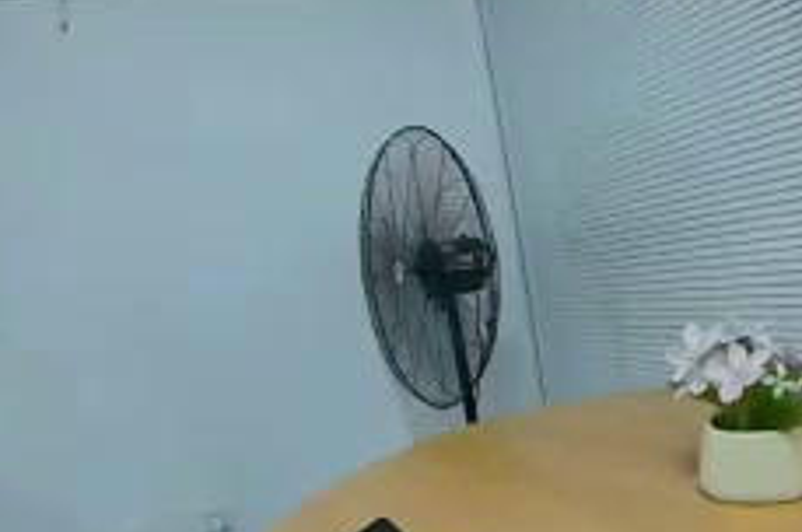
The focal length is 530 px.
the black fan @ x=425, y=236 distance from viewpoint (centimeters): 146
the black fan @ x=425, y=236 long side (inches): 30
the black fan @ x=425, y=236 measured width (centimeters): 37
